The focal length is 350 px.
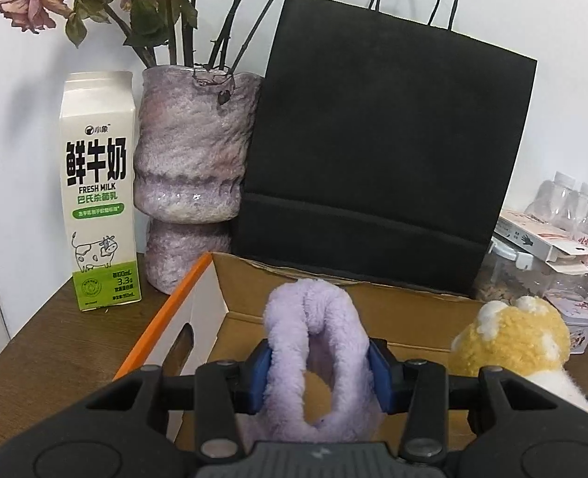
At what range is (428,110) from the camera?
0.284 metres

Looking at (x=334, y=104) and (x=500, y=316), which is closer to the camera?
(x=500, y=316)

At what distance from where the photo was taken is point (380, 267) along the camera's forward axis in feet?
1.112

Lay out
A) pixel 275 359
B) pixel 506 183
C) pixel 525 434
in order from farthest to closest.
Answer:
pixel 506 183
pixel 275 359
pixel 525 434

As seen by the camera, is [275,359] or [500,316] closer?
[275,359]

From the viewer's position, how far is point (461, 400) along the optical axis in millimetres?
90

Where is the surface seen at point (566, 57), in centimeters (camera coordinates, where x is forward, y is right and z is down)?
(32.8, 37.5, -27.0)

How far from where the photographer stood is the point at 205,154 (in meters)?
0.299

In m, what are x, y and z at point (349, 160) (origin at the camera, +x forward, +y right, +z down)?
(0.310, 0.049, -0.072)

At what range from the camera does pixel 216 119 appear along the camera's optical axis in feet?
0.952

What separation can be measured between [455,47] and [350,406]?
0.306 metres

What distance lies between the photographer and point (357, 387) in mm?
118

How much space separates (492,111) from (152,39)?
320 mm

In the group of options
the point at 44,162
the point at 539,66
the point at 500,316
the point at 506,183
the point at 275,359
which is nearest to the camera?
the point at 275,359

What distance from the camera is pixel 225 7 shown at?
0.350 m

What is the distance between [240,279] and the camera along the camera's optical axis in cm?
33.0

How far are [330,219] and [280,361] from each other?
219 mm

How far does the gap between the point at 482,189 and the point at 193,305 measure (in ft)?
0.927

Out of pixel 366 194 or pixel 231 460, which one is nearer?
pixel 231 460

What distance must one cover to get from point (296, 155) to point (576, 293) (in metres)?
0.462

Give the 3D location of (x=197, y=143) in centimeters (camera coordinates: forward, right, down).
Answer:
(29.3, -8.6, -8.4)

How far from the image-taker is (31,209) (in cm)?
45.8

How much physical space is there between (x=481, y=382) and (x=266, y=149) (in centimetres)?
27.0
